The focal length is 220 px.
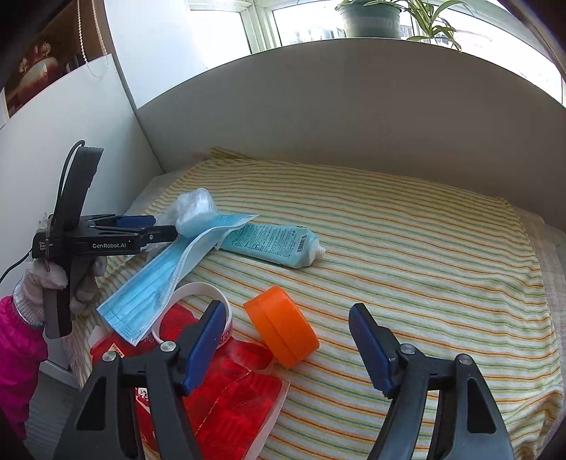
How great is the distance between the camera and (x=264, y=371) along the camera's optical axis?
4.27 inches

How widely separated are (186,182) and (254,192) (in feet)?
0.545

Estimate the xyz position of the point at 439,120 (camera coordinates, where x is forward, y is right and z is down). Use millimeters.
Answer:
(176, 183, -148)

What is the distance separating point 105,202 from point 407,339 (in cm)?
58.1

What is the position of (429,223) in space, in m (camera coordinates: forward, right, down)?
(0.174, 0.138, -0.021)

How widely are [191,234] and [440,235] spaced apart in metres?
0.237

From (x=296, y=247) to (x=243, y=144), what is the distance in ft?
0.852

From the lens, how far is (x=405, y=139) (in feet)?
0.712

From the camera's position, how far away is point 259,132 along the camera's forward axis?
313 millimetres

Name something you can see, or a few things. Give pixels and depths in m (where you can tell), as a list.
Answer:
- white ring-shaped band (186, 291)
- red printed plastic pouch (226, 400): 0.092 m
- orange round plastic lid (283, 329): 0.100 m

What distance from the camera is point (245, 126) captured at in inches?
12.42

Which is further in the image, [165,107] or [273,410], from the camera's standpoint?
[165,107]

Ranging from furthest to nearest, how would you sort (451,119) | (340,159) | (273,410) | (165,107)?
1. (165,107)
2. (340,159)
3. (451,119)
4. (273,410)

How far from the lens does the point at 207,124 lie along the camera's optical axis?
1.118ft

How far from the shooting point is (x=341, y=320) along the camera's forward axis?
135mm

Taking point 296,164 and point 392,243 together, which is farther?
point 296,164

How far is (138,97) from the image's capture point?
1.150 feet

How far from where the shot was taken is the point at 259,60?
21.8 cm
